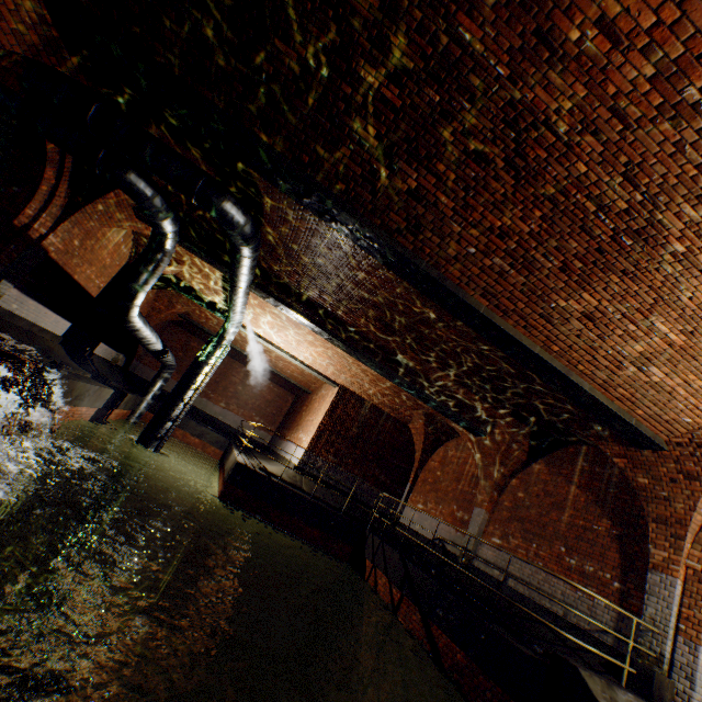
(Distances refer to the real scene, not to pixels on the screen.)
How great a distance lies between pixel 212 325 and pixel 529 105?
56.1 ft

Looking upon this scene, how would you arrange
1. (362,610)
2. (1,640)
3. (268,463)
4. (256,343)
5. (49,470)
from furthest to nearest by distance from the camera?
(256,343)
(268,463)
(49,470)
(362,610)
(1,640)

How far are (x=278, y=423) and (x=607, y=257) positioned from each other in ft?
71.5

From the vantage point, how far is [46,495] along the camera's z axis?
12172mm

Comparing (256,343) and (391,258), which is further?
(256,343)

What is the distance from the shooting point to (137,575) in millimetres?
11617

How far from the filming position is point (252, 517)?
11.0 m

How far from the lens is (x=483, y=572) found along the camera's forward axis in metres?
9.90

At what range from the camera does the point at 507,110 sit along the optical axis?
11.5 feet

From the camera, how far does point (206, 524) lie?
10578 millimetres

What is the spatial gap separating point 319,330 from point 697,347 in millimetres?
7827

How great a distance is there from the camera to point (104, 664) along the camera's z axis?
8031mm

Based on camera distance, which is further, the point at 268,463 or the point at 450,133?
the point at 268,463

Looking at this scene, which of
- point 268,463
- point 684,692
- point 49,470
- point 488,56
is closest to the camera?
point 488,56

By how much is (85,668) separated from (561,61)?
42.8ft

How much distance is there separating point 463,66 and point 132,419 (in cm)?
1800

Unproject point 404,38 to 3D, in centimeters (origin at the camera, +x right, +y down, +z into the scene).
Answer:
(52, -303, 340)

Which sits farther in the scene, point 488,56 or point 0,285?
point 0,285

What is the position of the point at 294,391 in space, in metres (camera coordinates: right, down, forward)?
(-3.83, 2.71, 23.78)

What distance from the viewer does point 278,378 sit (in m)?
23.2

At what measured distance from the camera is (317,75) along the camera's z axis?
4.04 metres

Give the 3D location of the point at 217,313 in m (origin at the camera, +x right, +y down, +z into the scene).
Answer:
(-5.35, -1.52, 14.10)

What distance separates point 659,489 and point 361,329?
7221mm
